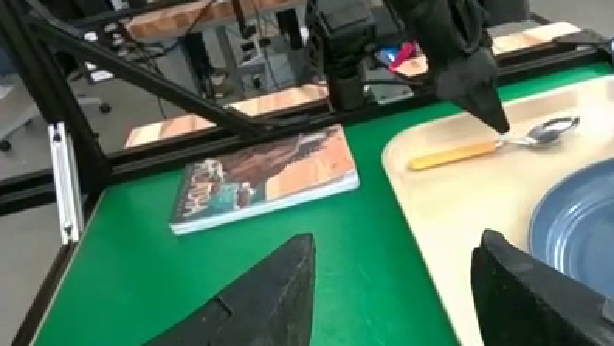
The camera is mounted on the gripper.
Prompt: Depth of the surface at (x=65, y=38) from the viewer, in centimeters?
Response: Roughly 61.6 centimeters from the viewpoint.

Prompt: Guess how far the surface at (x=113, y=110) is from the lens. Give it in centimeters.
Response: It's about 301.1 centimeters away.

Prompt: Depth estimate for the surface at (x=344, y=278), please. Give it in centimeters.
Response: Estimated at 44.9 centimeters.

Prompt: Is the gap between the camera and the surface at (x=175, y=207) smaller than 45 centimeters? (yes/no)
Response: No.

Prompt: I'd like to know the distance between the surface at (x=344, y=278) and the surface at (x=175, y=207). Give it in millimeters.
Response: Around 251 millimeters.

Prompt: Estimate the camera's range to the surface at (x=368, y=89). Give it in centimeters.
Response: 71.5 centimeters.

